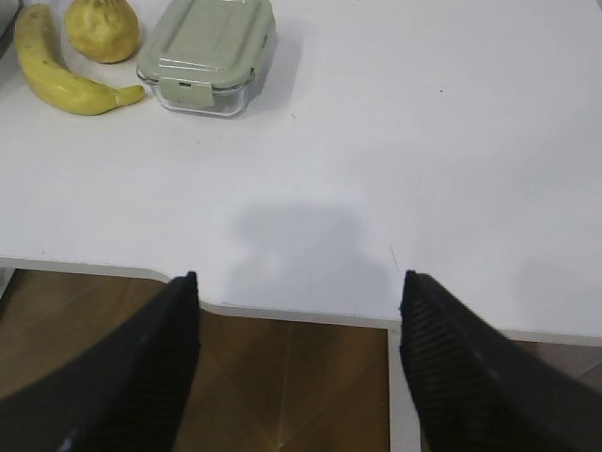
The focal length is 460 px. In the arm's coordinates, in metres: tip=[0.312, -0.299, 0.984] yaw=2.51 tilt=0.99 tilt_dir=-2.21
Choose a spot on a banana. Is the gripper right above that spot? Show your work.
Banana: pixel (61, 71)
Spot straight below the gripper: (289, 421)
Offset right in the picture ~ -0.206 m
Offset up in the picture ~ 0.293 m
Picture right, in the arm's axes = (cos(yaw), sin(yaw)) = (cos(2.51), sin(2.51)) = (-0.807, 0.590)
Picture up, in the arm's axes = (-sin(yaw), cos(yaw)) = (-0.590, -0.807)
Move = offset right * picture right + offset up * picture up = -0.206 * (-0.807, 0.590) + 0.293 * (-0.590, -0.807) = (-0.007, -0.358) m
New position = tip + move = (0.312, -0.299) + (-0.007, -0.358) = (0.305, -0.657) m
Distance to move = sqrt((-0.007)**2 + (-0.358)**2) = 0.358 m
Lined up (within 0.02 m)? 0.358 >= 0.02, so no
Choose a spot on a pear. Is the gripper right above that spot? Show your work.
Pear: pixel (102, 28)
Spot straight below the gripper: (289, 421)
Offset right in the picture ~ -0.176 m
Offset up in the picture ~ 0.341 m
Picture right, in the arm's axes = (cos(yaw), sin(yaw)) = (cos(2.51), sin(2.51)) = (-0.807, 0.590)
Picture up, in the arm's axes = (-sin(yaw), cos(yaw)) = (-0.590, -0.807)
Move = offset right * picture right + offset up * picture up = -0.176 * (-0.807, 0.590) + 0.341 * (-0.590, -0.807) = (-0.059, -0.379) m
New position = tip + move = (0.312, -0.299) + (-0.059, -0.379) = (0.253, -0.678) m
Distance to move = sqrt((-0.059)**2 + (-0.379)**2) = 0.384 m
Lined up (within 0.02 m)? 0.384 >= 0.02, so no
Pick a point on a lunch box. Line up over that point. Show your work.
Lunch box: pixel (208, 52)
Spot straight below the gripper: (289, 421)
Offset right in the picture ~ -0.070 m
Offset up in the picture ~ 0.288 m
Picture right, in the arm's axes = (cos(yaw), sin(yaw)) = (cos(2.51), sin(2.51)) = (-0.807, 0.590)
Picture up, in the arm's axes = (-sin(yaw), cos(yaw)) = (-0.590, -0.807)
Move = offset right * picture right + offset up * picture up = -0.070 * (-0.807, 0.590) + 0.288 * (-0.590, -0.807) = (-0.113, -0.274) m
New position = tip + move = (0.312, -0.299) + (-0.113, -0.274) = (0.199, -0.573) m
Distance to move = sqrt((-0.113)**2 + (-0.274)**2) = 0.296 m
Already lined up (within 0.02 m)? 0.296 >= 0.02, so no
